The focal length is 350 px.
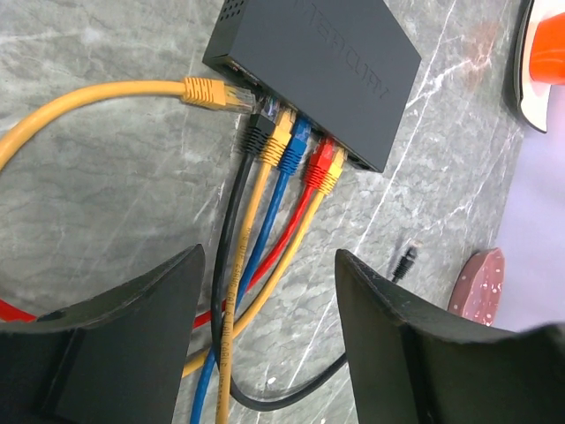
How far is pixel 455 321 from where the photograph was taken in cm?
7.5

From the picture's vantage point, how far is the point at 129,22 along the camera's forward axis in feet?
0.50

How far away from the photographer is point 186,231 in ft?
0.63

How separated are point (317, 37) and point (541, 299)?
642 mm

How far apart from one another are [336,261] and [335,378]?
0.764 ft

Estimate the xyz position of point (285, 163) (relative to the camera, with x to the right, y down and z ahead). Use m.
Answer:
(0.003, -0.031, 0.212)

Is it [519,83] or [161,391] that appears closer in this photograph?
[161,391]

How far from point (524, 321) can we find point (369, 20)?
2.059 ft

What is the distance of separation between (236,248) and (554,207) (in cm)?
64.4

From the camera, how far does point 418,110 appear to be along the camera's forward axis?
34.0cm

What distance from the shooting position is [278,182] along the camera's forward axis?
8.54 inches

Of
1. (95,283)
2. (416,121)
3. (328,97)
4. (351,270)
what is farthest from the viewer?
(416,121)

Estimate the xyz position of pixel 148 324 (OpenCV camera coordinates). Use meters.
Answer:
(-0.035, 0.029, 0.090)

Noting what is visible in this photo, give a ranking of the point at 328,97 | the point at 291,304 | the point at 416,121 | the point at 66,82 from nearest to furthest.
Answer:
the point at 66,82, the point at 328,97, the point at 291,304, the point at 416,121

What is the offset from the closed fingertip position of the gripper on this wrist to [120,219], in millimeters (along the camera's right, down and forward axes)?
(-72, -15, 18)

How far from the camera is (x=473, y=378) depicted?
49mm

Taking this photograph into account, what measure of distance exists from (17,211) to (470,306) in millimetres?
608

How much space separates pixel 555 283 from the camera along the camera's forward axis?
1.925 feet

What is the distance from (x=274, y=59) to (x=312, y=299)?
184 millimetres

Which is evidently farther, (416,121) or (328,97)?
(416,121)

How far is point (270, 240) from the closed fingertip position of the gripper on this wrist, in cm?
8.8

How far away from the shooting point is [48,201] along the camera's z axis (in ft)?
0.48

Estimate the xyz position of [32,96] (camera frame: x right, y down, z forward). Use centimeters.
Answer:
(-9.8, -4.6, 13.4)

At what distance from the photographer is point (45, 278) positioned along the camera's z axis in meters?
0.15

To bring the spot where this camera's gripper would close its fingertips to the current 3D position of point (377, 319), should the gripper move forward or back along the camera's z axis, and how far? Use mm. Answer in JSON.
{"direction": "back", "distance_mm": 65}

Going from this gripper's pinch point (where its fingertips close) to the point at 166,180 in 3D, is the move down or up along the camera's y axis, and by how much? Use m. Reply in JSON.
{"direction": "up", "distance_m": 0.035}

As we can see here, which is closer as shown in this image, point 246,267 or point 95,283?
point 95,283
